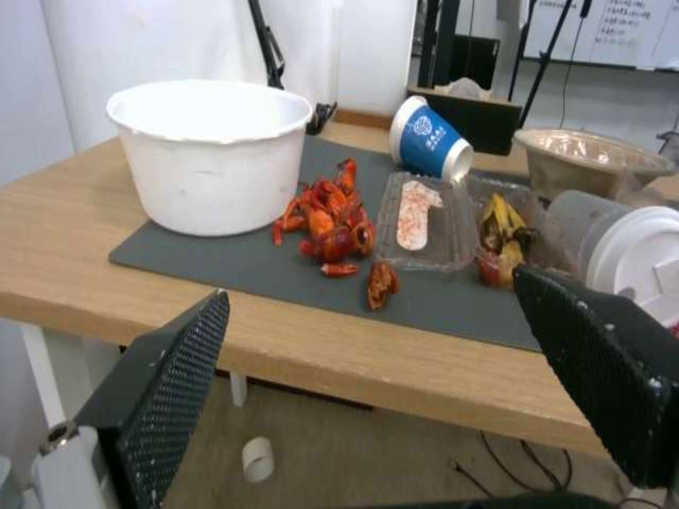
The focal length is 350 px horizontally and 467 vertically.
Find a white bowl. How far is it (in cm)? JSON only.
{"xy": [213, 147], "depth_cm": 29.4}
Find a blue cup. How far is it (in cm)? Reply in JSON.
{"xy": [425, 143], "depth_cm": 49.6}
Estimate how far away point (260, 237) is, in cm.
35.3
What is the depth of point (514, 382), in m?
0.24
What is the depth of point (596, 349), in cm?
8.1
